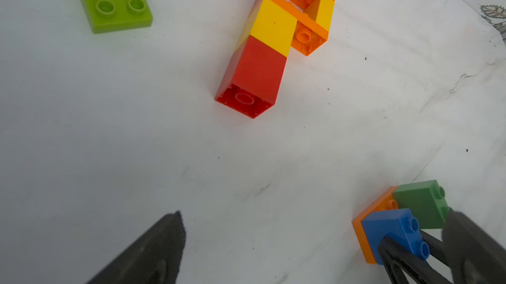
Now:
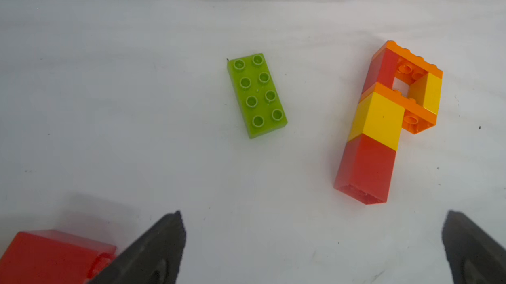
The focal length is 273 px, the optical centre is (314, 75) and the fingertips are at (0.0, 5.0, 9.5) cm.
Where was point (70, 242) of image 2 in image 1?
out of view
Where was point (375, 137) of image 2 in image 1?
[264, 40]
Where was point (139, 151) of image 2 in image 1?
out of view
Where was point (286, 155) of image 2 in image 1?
[150, 59]
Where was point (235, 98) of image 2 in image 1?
out of view
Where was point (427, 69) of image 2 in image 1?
out of view
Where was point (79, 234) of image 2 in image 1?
out of view
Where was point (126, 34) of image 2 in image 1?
out of view
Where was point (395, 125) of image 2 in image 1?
[286, 33]
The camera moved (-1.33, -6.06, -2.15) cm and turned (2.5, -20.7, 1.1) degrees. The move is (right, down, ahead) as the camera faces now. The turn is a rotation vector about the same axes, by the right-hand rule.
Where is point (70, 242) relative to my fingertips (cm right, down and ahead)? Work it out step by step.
In image 1: out of view, so can't triangulate
Estimated depth ≈ 14.2 cm
Right of the camera ≈ -12.8 cm
Down from the camera ≈ 8.2 cm
From the fingertips = (right, down, depth) - fingertips = (-12.8, 8.2, 14.2) - (0.0, 5.0, 9.5) = (-12.8, 3.2, 4.7) cm
Between the fingers? no
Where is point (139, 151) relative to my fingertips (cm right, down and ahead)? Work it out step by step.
In image 1: out of view, so can't triangulate
Estimated depth ≈ 19.0 cm
Right of the camera ≈ -12.3 cm
Down from the camera ≈ 5.0 cm
From the fingertips = (right, down, depth) - fingertips = (-12.3, 5.0, 19.0) - (0.0, 5.0, 9.5) = (-12.3, 0.0, 9.5) cm
Between the fingers? no
